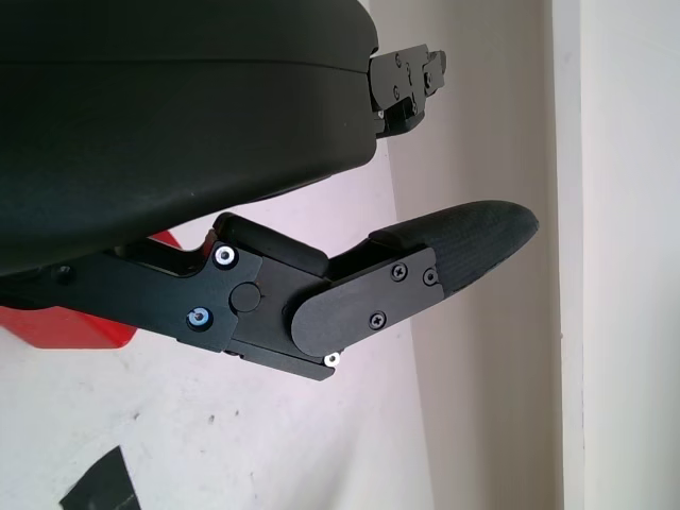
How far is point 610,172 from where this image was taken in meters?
0.47

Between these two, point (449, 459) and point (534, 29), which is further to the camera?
point (449, 459)

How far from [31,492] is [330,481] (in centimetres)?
26.9

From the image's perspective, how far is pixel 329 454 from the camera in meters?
0.37

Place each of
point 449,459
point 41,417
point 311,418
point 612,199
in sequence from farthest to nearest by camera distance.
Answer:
point 449,459, point 612,199, point 311,418, point 41,417

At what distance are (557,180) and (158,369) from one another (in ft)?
1.48

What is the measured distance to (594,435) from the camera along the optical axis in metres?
0.56

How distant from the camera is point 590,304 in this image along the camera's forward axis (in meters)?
0.51

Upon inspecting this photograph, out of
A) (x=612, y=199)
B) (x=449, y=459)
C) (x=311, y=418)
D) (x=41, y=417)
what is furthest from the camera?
(x=449, y=459)

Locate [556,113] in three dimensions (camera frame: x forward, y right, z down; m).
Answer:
(0.451, 0.237, -0.151)

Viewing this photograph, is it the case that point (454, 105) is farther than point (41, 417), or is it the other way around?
point (454, 105)

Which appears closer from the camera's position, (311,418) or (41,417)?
(41,417)

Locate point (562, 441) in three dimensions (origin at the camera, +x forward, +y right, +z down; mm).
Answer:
(575, 311, 265)

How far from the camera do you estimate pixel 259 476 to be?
27.8 cm

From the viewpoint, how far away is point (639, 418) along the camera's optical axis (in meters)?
0.53

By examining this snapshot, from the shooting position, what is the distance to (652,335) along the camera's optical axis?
50.0 cm

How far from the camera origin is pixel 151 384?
0.21 metres

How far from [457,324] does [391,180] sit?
0.744 ft

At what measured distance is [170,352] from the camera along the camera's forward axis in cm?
21.9

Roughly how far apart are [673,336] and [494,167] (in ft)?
0.96

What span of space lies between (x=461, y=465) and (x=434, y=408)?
114 mm

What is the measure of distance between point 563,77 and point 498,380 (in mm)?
410

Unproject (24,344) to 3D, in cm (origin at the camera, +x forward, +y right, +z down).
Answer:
(15.6, -11.9, 3.5)
